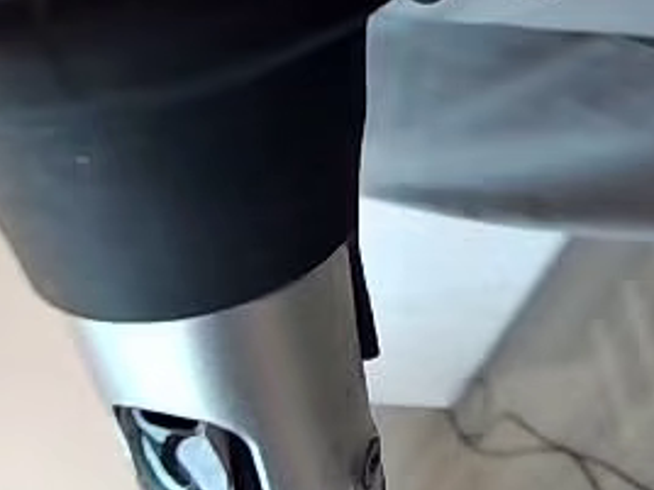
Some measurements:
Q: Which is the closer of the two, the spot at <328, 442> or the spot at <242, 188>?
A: spot at <242, 188>
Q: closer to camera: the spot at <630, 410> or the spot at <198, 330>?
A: spot at <198, 330>
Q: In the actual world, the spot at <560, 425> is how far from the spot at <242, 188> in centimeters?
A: 138.6
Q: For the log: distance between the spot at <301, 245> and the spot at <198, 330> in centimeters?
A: 1.2
